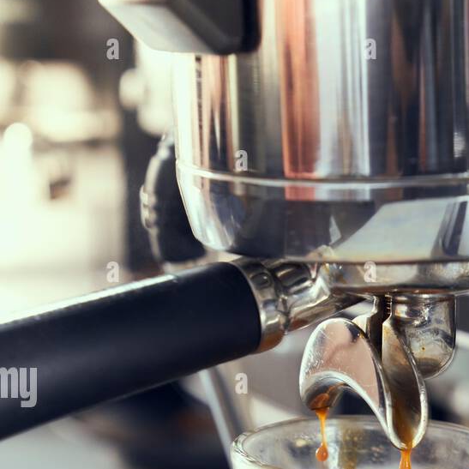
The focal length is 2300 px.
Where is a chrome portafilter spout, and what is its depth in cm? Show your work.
Location: (382, 361)
Edges: (303, 401), (454, 322)
Size in the image = sqrt((454 - 303)**2 + (401 - 322)**2) = 170 px
Real size ~ 4.3 cm
Depth = focal length * real size / size in the image = 2300 * 4.3 / 170 = 58.2 cm
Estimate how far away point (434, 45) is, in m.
0.53
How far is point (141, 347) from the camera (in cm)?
56.1
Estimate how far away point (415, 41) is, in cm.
52.8
